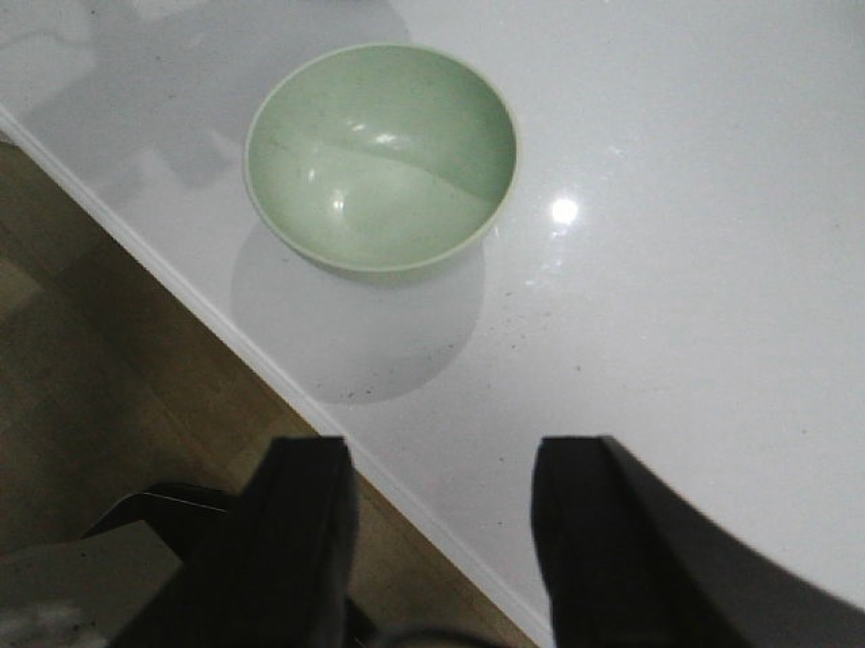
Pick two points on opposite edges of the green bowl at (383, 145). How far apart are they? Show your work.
Physical size ≈ 12.8 cm
Edge pixels: (245, 157), (515, 157)
Size in the image = 515 - 245 = 270 px
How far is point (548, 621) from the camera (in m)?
0.297
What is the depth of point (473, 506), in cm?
31.7
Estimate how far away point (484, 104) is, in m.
0.337
